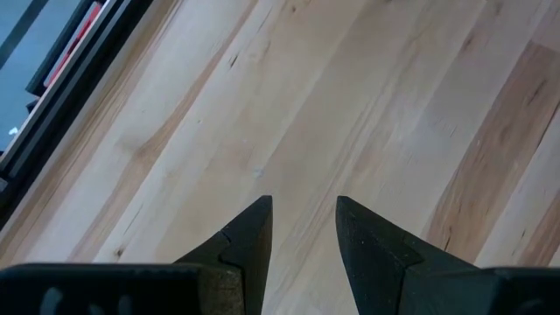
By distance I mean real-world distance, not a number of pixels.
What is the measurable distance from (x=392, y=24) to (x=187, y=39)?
0.19 meters

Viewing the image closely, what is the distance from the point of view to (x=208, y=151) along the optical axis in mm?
251

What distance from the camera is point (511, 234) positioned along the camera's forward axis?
21.5 centimetres

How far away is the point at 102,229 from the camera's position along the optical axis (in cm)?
25.2

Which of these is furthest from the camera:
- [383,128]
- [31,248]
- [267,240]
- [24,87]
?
[24,87]

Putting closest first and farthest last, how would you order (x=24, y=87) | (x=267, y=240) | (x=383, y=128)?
(x=267, y=240)
(x=383, y=128)
(x=24, y=87)

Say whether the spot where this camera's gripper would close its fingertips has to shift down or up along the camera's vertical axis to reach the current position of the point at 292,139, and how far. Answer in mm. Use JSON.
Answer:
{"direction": "up", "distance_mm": 37}

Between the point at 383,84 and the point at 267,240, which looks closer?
the point at 267,240

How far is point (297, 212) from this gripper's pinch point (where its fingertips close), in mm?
128

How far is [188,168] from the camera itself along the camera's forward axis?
251 mm

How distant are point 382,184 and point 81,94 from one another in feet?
0.94

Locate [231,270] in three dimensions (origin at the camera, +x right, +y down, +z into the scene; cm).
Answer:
(-1.0, 2.1, 5.4)

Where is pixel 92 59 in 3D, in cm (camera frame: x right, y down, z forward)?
(-17.6, -9.4, 26.0)

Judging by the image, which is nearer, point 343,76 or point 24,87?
point 343,76

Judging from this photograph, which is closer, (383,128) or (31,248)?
(383,128)

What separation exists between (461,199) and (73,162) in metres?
0.34

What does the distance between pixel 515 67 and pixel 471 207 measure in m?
0.12

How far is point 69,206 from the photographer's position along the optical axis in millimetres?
259

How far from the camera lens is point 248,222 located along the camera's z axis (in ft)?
0.26

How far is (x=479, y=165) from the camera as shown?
22.5 centimetres

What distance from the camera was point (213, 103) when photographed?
256 mm

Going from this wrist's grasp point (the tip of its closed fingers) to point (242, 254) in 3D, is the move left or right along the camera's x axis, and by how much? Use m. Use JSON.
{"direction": "left", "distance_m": 0.019}

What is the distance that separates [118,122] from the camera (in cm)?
26.5

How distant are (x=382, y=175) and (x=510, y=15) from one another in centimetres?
17.5

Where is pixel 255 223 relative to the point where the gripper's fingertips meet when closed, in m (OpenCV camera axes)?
(-0.018, -0.001, -0.030)

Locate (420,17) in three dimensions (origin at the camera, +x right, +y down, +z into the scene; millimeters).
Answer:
(122, -125, 246)
